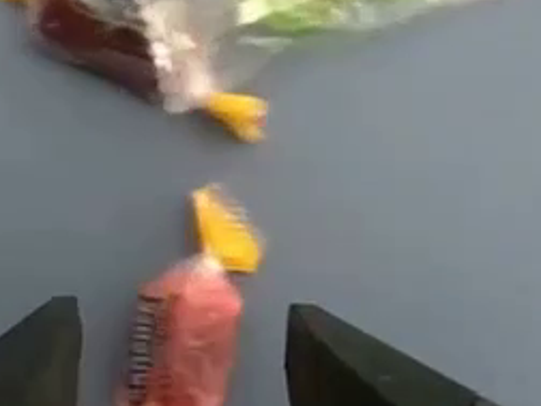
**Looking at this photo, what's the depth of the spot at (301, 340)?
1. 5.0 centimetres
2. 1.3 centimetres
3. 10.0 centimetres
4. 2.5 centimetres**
3

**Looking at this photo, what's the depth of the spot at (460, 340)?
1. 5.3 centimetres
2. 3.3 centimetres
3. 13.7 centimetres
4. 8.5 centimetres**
3

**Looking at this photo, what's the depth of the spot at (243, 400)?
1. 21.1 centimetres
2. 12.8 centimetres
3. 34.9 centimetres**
2

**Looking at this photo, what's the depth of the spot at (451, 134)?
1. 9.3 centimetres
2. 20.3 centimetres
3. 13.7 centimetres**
3

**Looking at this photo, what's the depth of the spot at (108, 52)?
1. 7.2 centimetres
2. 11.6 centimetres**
2

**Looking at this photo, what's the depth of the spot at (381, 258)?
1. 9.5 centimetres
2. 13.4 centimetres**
2

